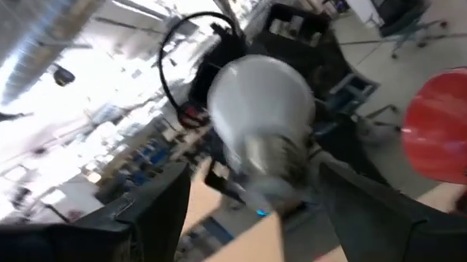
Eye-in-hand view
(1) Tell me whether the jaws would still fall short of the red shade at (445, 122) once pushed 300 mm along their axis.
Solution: No.
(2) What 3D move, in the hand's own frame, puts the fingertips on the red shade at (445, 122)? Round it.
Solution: 19 cm right, 2 cm down, 14 cm forward.
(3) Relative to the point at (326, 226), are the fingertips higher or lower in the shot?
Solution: Higher.
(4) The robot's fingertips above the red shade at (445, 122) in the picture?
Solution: No.
